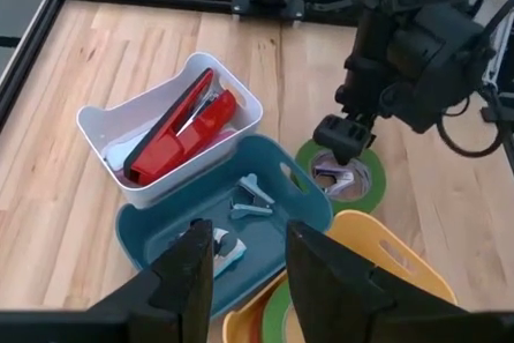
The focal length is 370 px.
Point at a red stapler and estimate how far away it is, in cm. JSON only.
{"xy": [189, 125], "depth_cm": 45.1}
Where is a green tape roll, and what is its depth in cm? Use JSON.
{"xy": [373, 165], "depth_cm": 48.9}
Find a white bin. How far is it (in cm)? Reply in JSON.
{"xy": [111, 126], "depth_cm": 47.8}
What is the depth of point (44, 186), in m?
0.48
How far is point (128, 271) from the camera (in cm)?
43.0
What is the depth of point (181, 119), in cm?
45.1
